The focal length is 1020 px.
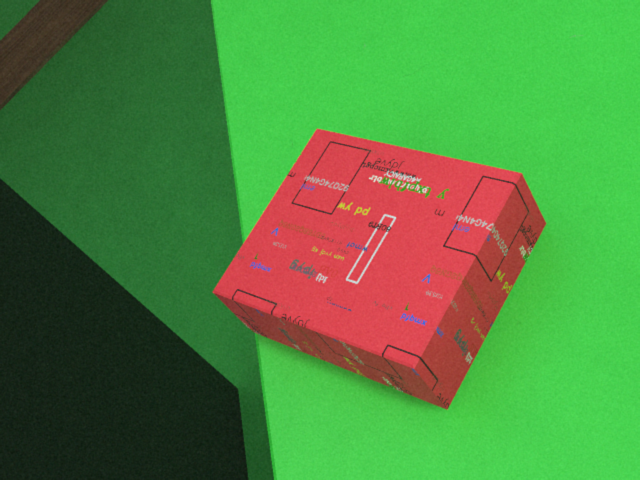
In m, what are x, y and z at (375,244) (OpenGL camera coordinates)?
(0.020, -0.002, -0.361)

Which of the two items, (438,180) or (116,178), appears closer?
(438,180)

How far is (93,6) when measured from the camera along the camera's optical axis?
2.00m

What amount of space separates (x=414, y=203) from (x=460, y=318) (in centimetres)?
4.7

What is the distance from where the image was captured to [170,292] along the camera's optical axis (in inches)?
58.43

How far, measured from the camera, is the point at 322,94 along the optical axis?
46.8 cm

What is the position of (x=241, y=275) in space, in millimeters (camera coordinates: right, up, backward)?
(-29, -13, -381)

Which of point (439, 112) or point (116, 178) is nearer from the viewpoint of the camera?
point (439, 112)

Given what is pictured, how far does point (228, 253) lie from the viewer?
1476mm

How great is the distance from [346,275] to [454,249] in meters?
0.04

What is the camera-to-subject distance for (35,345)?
92.8 cm

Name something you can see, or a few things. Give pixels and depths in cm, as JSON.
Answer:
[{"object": "box", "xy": [385, 261], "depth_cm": 35.5}]

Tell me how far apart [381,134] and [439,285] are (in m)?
0.12

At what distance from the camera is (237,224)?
1501mm

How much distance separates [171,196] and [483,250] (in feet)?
4.23

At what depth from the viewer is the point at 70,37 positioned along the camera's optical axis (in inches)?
78.00

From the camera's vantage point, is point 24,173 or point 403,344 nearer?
point 403,344

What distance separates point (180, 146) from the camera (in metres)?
1.66
